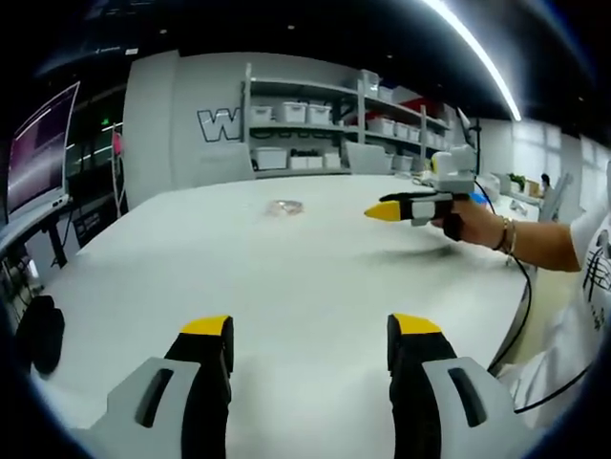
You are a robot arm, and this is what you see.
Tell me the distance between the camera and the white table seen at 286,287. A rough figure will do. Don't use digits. twenty-one centimetres
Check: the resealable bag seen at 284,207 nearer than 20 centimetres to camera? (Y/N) N
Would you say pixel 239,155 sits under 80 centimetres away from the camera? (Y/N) N
